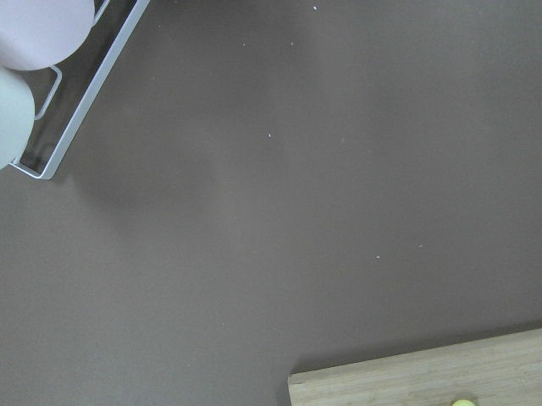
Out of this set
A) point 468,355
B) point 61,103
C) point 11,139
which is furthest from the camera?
point 61,103

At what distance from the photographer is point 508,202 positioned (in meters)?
0.32

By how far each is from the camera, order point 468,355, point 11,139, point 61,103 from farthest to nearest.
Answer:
point 61,103, point 468,355, point 11,139

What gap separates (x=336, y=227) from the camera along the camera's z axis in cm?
32.8

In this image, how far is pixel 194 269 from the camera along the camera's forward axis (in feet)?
1.09

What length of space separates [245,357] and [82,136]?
0.23 meters

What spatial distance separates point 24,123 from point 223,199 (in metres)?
0.15

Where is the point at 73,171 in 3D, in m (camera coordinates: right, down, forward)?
(-0.167, -0.029, 0.333)

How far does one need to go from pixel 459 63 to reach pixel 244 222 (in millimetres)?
221

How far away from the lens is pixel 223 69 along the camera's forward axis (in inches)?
12.92

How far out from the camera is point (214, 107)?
0.33 meters

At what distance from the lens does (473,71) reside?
32.3 cm

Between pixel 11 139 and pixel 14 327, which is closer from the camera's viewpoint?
pixel 11 139

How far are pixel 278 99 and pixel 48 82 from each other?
7.55 inches

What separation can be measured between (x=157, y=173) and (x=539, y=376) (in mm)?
347

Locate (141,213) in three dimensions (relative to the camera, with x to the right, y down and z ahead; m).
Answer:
(-0.110, 0.007, 0.332)

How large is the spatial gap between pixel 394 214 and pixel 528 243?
113mm

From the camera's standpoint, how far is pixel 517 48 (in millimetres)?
322

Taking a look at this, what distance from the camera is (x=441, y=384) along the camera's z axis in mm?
310

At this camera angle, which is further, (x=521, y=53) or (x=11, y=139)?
(x=521, y=53)

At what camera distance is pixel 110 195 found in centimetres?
33.2

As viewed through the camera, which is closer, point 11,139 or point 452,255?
point 11,139

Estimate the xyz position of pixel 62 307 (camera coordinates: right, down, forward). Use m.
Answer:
(-0.178, 0.087, 0.335)
